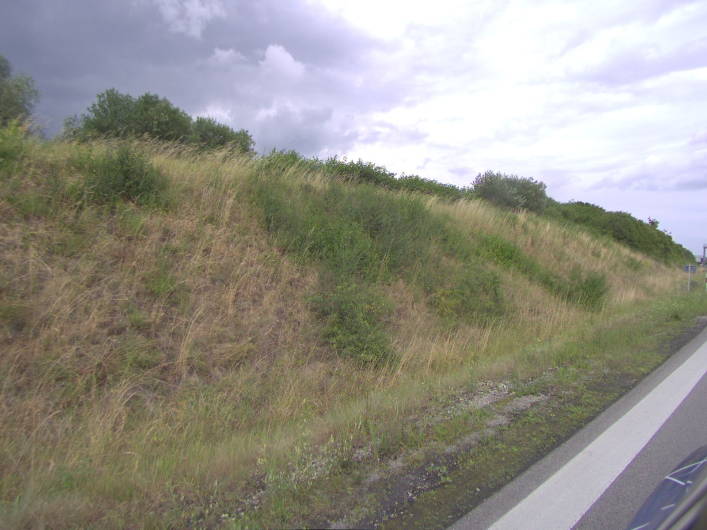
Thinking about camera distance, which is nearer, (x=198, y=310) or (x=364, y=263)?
(x=198, y=310)

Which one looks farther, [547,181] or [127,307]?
[547,181]

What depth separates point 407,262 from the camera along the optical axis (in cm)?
1158

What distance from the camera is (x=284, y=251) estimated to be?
9150 millimetres

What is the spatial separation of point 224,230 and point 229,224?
1.06 feet

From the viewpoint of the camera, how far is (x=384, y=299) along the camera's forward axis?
9505mm

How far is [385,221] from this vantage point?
479 inches

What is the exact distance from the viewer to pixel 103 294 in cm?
600

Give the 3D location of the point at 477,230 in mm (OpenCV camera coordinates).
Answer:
(5224, -1399, 18980)

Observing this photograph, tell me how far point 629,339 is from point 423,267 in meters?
4.52

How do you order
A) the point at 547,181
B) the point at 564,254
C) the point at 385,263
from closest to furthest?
the point at 385,263
the point at 564,254
the point at 547,181

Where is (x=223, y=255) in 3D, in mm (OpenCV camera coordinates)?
(-2435, -168, 8107)

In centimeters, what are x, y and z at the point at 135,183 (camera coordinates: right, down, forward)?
(-433, -155, 846)

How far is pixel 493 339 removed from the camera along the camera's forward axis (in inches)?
382

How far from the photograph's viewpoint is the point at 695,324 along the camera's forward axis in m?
11.4

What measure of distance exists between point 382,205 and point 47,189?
8694mm

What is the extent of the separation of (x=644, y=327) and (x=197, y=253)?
9424mm

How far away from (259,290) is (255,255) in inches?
39.1

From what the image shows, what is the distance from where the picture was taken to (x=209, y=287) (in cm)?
727

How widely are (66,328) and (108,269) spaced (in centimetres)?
140

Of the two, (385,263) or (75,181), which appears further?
(385,263)

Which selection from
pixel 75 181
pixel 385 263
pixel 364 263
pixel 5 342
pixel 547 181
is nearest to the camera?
pixel 5 342

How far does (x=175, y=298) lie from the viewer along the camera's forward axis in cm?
660
